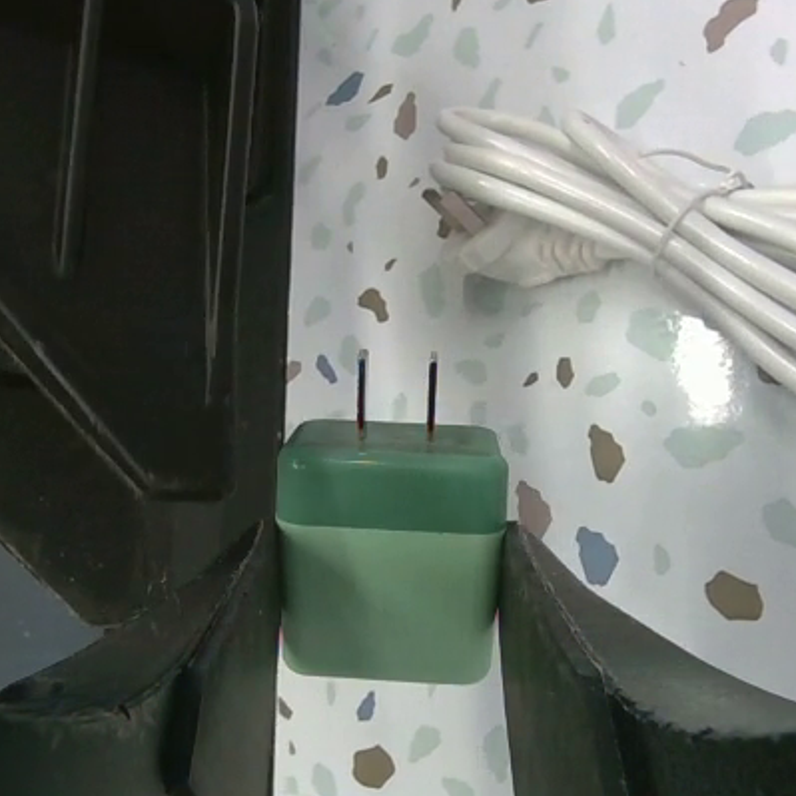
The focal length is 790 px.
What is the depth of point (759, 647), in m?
0.21
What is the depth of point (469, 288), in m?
0.29
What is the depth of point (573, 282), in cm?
26.5
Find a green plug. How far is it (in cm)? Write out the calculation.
Location: (390, 507)
Opposite edges: (387, 679), (394, 424)
Apparent span = √((394 - 387)² + (679 - 424)²) = 255 px
Real span ≈ 4.8 cm
Distance from the camera = focal length · real span / apparent span = 790 · 4.8 / 255 = 14.9 cm
